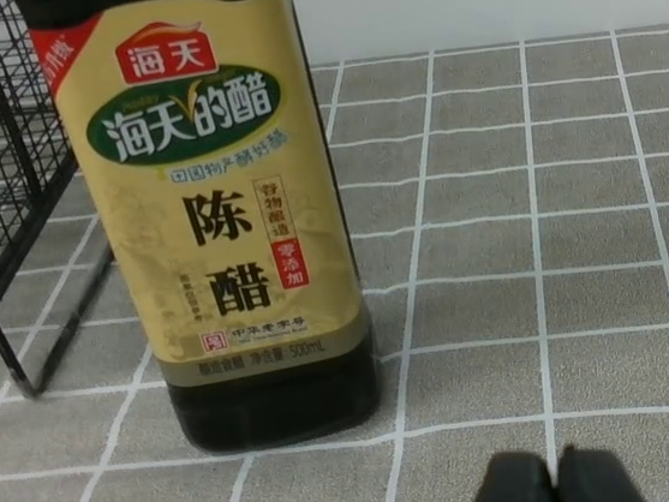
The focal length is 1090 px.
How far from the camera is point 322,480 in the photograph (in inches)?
13.86

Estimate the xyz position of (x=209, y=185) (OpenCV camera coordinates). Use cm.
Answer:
(-3.4, -1.8, 31.6)

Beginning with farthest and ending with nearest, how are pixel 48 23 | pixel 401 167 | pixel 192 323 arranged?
pixel 401 167 > pixel 192 323 > pixel 48 23

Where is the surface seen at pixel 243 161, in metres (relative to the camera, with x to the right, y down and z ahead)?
(-0.025, -0.025, 0.314)

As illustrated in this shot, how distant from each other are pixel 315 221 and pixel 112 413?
120mm

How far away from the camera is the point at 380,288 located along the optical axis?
0.428 m

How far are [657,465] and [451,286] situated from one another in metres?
0.121

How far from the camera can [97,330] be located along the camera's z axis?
441 millimetres

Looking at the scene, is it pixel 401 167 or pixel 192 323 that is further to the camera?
pixel 401 167

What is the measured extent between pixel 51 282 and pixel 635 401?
0.249 metres

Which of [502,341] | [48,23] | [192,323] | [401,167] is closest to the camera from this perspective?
[48,23]

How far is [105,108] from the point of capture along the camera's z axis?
30.2 centimetres

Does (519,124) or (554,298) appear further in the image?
(519,124)

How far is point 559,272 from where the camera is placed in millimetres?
411

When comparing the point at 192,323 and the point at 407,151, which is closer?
the point at 192,323

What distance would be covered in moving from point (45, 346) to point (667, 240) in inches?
9.54

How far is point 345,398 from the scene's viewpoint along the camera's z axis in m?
0.360

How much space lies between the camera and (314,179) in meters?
0.325

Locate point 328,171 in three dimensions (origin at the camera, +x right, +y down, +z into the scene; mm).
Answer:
(-2, -24, 332)

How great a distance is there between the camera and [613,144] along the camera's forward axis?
47.5 cm

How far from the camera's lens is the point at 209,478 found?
36.5 cm

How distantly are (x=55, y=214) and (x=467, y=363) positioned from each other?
222mm

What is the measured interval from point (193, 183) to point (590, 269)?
16.7cm
